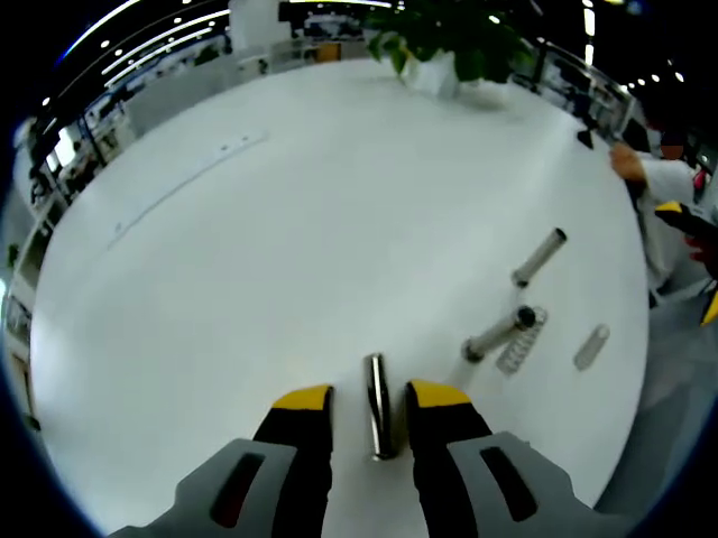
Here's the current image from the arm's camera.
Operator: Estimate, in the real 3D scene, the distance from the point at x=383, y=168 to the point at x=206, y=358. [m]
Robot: 0.229 meters.
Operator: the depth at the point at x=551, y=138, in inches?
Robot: 14.9 inches.
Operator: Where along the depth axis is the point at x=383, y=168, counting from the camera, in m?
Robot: 0.229 meters.
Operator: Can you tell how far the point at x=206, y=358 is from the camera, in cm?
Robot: 12.4 centimeters.
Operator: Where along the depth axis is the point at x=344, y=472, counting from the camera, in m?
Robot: 0.096 meters.
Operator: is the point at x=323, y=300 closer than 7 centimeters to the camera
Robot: Nope.
